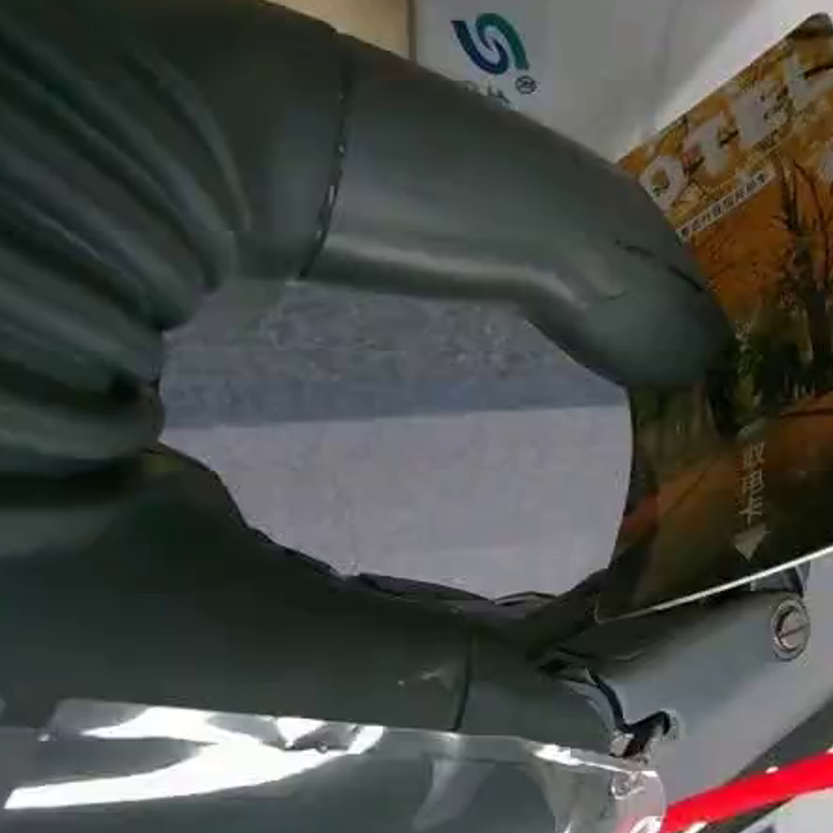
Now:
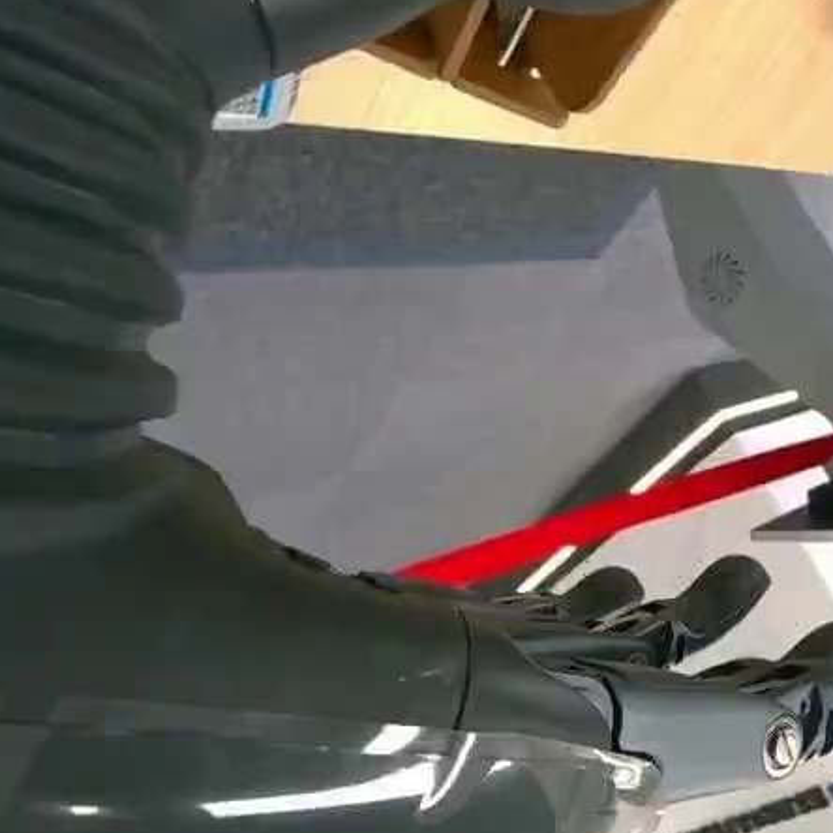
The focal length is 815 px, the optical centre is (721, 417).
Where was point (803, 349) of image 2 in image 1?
out of view
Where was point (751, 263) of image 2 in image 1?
out of view
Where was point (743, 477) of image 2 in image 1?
out of view
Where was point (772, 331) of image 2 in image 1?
out of view
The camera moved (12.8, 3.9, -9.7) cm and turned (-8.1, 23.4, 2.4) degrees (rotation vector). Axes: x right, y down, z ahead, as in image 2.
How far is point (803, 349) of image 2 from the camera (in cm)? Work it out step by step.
In image 1: out of view, so can't triangulate
Depth by eye ≈ 128.7 cm
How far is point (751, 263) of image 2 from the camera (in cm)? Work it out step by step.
In image 1: out of view, so can't triangulate
Depth by eye ≈ 133.0 cm
